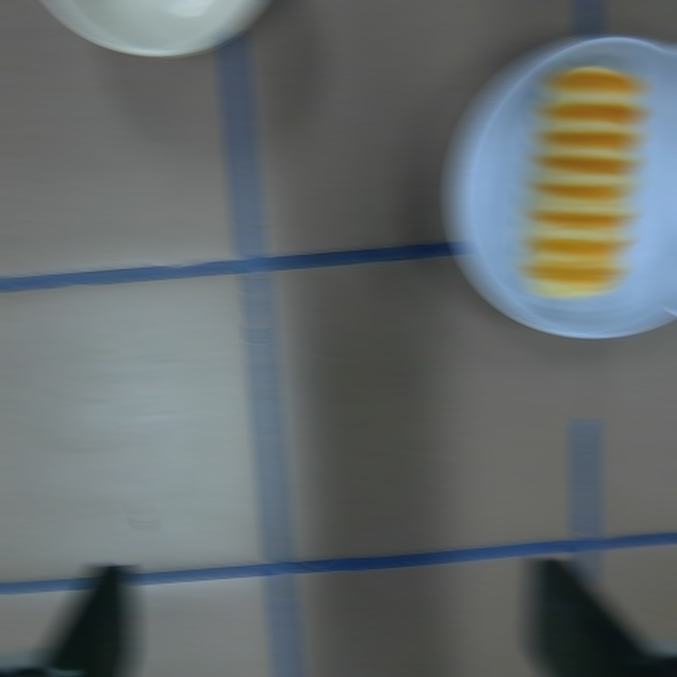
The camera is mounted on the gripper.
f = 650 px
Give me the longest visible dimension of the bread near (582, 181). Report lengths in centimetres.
15.0 cm.
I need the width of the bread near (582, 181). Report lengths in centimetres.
6.3 cm.
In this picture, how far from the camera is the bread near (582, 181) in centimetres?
42.1 cm.
